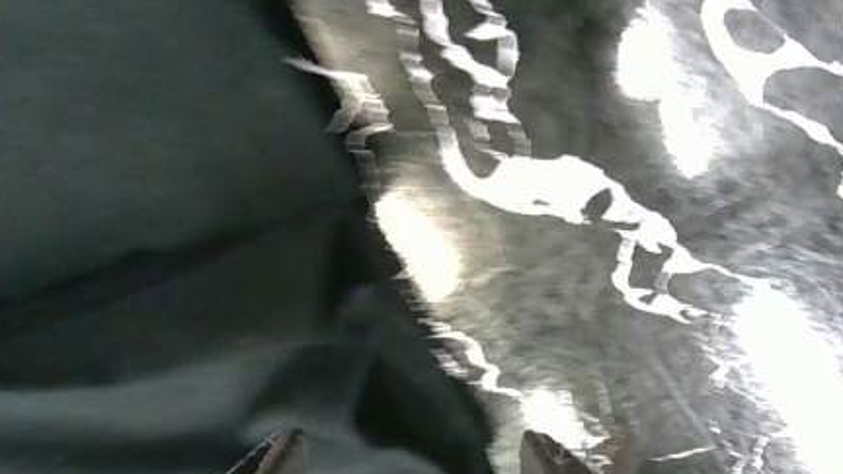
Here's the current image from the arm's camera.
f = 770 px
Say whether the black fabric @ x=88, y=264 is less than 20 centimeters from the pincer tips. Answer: yes
